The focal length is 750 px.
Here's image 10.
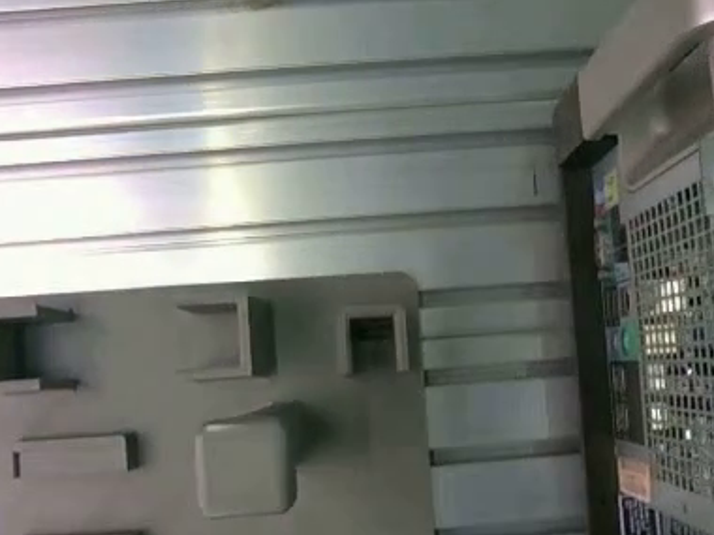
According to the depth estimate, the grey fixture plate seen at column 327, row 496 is 36 centimeters from the camera.
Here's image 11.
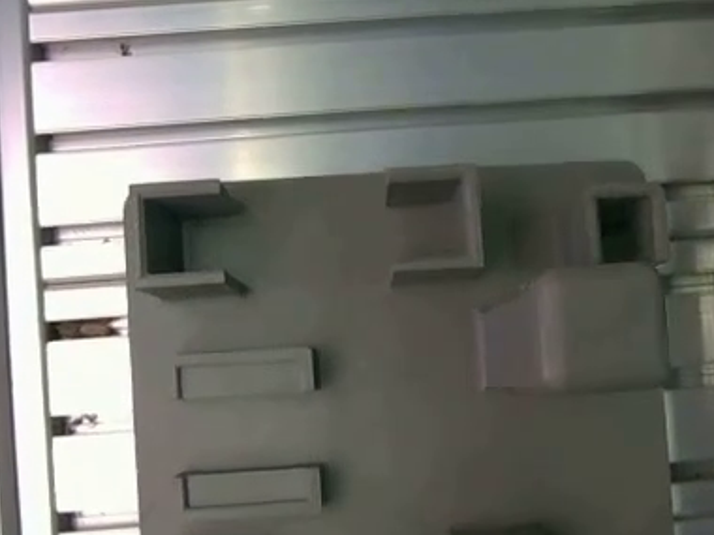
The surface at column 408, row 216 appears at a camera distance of 31 centimeters.
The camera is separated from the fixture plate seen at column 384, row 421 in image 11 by 30 centimeters.
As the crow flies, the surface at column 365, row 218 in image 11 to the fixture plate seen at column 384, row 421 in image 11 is 8 centimeters.
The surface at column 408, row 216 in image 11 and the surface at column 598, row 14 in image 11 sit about 12 centimeters from each other.
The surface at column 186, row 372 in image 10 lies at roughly 33 centimeters from the camera.
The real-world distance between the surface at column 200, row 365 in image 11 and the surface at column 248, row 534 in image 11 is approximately 7 centimeters.
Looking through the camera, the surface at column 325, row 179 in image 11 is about 31 centimeters away.
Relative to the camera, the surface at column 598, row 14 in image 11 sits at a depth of 33 centimeters.
